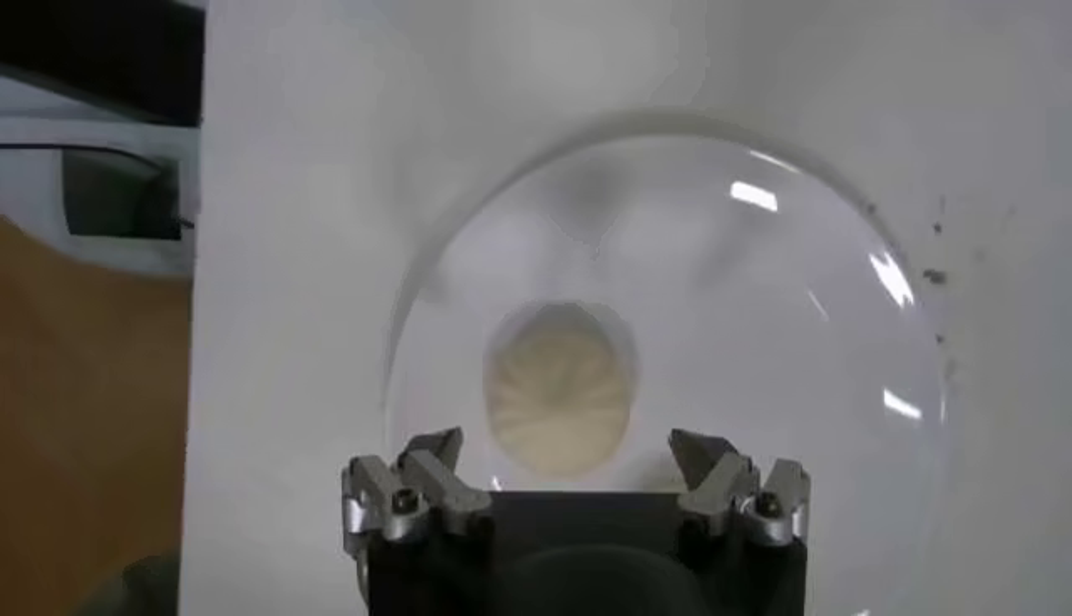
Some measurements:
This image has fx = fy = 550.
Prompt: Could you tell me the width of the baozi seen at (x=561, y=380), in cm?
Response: 9.0 centimetres

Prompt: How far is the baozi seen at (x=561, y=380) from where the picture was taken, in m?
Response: 0.321 metres

